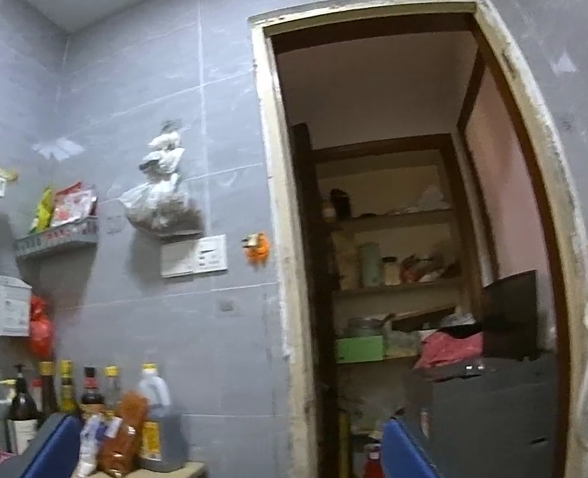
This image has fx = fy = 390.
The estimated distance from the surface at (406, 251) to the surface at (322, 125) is 857 mm.
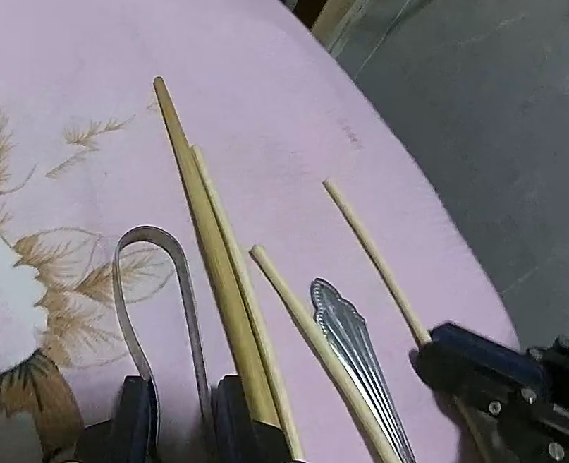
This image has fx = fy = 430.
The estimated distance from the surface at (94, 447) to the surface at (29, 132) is 118 mm.
